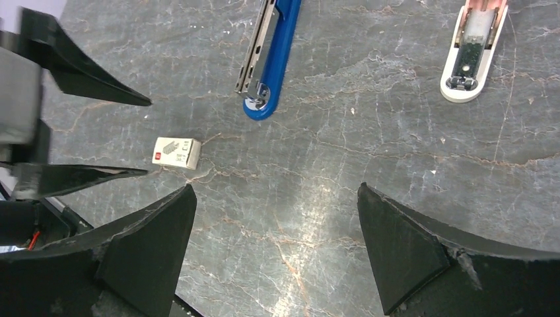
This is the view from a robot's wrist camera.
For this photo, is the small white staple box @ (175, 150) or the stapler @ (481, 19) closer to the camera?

Looks like the stapler.

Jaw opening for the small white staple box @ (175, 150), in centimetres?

Close to 3.1 centimetres.

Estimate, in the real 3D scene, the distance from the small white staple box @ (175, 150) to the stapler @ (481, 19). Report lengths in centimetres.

I get 28.8 centimetres.

